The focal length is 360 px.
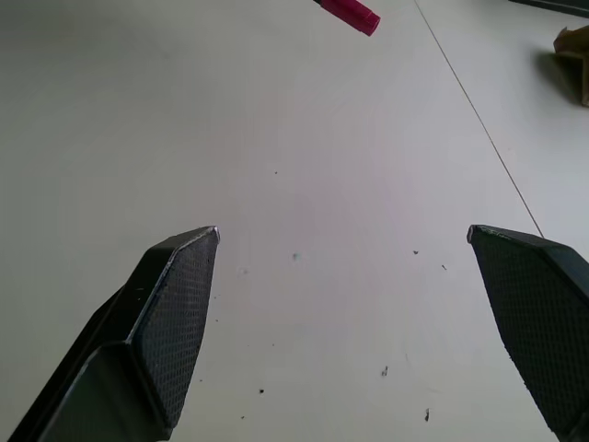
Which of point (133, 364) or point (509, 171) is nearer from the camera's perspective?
point (133, 364)

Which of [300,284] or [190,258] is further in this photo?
[300,284]

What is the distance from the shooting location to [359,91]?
0.293 metres

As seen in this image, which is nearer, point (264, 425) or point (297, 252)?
point (264, 425)

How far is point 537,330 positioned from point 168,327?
7.3cm

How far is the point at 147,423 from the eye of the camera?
6.5 centimetres

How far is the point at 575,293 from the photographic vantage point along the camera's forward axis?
0.208 ft

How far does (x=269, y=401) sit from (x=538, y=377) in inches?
4.79

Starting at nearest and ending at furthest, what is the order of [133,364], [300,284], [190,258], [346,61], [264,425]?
[133,364], [190,258], [264,425], [300,284], [346,61]

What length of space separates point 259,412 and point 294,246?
89mm

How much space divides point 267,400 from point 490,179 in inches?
9.74

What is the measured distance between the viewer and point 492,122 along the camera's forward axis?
0.337 meters

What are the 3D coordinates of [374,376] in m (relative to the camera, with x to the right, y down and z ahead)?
(0.044, 0.081, 0.189)

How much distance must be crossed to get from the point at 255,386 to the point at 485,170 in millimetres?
252

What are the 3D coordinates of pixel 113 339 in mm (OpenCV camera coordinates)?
(-28, 19, 56)

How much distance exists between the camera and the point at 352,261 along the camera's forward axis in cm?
21.8

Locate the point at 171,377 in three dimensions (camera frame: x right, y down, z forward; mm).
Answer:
(-23, 30, 69)

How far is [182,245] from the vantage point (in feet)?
0.258

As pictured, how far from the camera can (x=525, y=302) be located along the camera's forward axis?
0.253 ft

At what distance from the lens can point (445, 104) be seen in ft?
1.071

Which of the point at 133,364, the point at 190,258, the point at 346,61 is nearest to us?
the point at 133,364

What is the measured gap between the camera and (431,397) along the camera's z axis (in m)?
0.190
